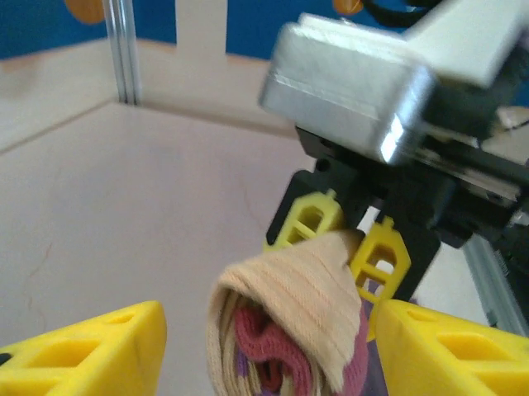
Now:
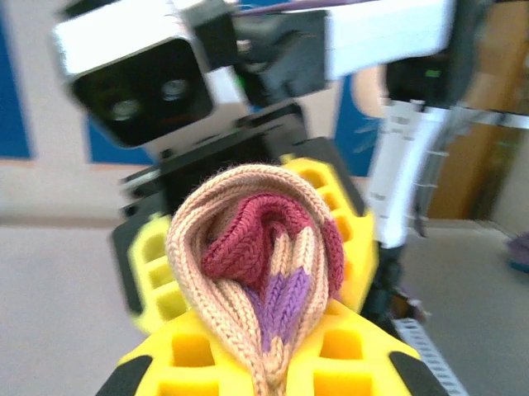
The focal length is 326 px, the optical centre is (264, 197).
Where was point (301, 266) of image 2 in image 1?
moved
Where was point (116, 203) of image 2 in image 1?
[247, 105]
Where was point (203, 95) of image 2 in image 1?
moved
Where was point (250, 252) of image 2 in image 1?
moved
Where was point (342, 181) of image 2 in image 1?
moved
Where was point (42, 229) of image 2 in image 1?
[174, 115]
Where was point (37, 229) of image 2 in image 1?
[170, 115]
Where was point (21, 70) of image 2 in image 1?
out of view
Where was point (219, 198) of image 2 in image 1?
moved
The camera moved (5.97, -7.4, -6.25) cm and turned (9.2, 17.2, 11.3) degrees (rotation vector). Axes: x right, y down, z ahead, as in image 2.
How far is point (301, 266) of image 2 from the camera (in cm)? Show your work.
Same point in image 1: it moved, so can't triangulate
Depth ≈ 6.8 cm
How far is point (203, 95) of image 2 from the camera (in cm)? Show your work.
Same point in image 1: it moved, so can't triangulate
Depth ≈ 12.2 cm
